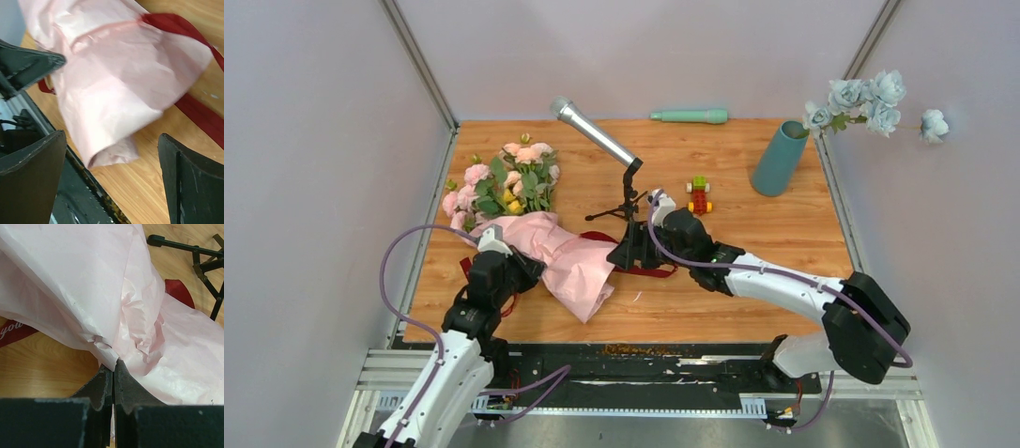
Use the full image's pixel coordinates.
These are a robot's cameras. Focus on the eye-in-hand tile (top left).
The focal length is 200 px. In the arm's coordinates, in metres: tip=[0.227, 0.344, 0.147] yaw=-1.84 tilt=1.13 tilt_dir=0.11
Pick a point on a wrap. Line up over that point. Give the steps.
Wrap: pixel (110, 79)
Going straight down, the gripper lands at: (181, 134)
Offset right in the image ~ -0.032 m
Offset up in the image ~ 0.056 m
Image right, in the arm's axes = (cos(yaw), sin(yaw)) = (cos(-1.84), sin(-1.84)) = (-0.266, -0.964)
Image up, in the arm's axes = (-sin(yaw), cos(yaw)) = (0.964, -0.266)
Move = offset right * image right + offset up * image up = -0.032 * (-0.266, -0.964) + 0.056 * (0.964, -0.266) = (0.062, 0.016) m
New position = tip + move = (0.227, 0.344) + (0.062, 0.016) = (0.289, 0.360) m
Length of the move = sqrt(0.062**2 + 0.016**2) = 0.064 m
Lined up to begin with (within 0.02 m)? 0.064 >= 0.02, so no
